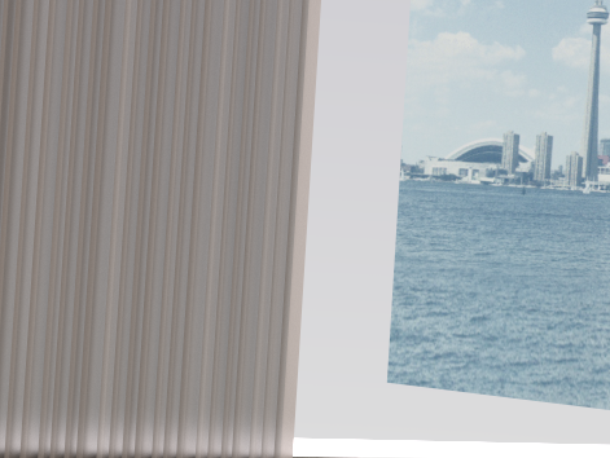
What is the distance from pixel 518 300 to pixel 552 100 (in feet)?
18.9

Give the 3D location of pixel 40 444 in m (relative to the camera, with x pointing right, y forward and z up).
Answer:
(-0.55, 2.54, -0.45)

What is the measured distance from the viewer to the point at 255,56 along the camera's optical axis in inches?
100

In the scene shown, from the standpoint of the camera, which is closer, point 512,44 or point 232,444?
point 232,444

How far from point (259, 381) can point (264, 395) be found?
34 millimetres

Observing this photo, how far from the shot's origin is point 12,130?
2.50 metres

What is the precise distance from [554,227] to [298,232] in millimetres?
30004

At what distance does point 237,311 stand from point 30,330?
0.43m

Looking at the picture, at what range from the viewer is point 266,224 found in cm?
255

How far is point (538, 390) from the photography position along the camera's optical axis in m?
32.0

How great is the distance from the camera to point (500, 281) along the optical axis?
32460 mm

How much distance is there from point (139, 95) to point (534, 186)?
30.3 metres

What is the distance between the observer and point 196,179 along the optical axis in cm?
253

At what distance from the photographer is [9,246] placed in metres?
2.53

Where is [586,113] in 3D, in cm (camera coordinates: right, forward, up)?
(781, 3128, 322)

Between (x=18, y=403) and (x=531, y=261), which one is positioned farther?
(x=531, y=261)

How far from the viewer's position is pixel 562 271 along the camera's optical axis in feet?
104

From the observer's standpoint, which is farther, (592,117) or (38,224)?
(592,117)

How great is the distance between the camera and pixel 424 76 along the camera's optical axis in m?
33.4

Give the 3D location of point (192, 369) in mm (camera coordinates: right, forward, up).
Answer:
(-241, 2563, -304)

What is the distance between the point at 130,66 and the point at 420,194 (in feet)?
103
